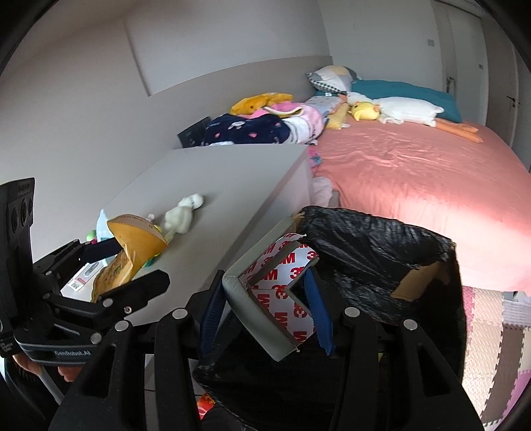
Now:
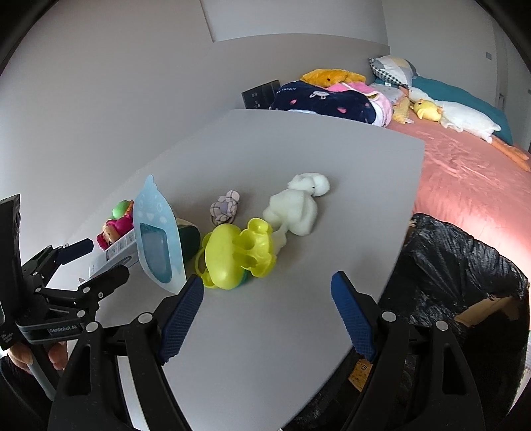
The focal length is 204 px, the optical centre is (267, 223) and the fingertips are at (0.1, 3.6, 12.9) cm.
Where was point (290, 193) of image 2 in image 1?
[176, 208]
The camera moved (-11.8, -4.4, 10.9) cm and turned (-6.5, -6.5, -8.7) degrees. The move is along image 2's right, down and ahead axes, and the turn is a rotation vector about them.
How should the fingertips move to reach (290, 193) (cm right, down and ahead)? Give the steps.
Match in image 1: (176, 208)
Lens distortion: too large to triangulate
Depth by eye ≈ 18.1 cm
Right of the camera = (x - centre x) × depth / focal length = (290 - 267) × 18.1 / 204 = 2.0 cm
Down from the camera = (y - centre y) × depth / focal length = (193 - 223) × 18.1 / 204 = -2.7 cm
From the fingertips = (right, down, depth) - fingertips = (2.0, -2.7, 18.1) - (0.1, 3.6, 12.9) = (1.9, -6.3, 5.2) cm
Between the fingers? no
